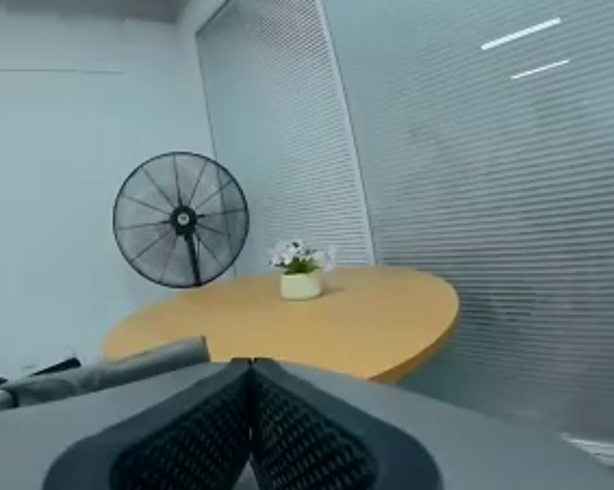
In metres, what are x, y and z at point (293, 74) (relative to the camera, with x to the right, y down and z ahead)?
(-0.046, -0.838, 1.486)

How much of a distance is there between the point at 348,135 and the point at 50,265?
182.0cm

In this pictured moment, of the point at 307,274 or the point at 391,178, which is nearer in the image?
the point at 307,274

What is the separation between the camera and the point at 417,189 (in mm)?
1218

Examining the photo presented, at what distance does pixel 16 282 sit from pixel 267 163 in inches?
64.74

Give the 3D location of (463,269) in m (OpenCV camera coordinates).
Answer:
(0.562, 0.097, 1.164)

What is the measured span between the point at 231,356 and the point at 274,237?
1215 millimetres

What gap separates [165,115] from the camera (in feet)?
6.785

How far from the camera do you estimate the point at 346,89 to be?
131.7 cm

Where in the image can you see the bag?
(122,376)

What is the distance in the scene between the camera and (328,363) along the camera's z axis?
589 millimetres

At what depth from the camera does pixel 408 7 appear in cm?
103.8

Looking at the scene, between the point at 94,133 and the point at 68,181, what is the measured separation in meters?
0.361

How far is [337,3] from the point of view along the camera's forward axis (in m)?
1.220

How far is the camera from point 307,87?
1454 mm

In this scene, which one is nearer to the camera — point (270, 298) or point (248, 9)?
point (270, 298)

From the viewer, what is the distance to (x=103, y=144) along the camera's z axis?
1784mm
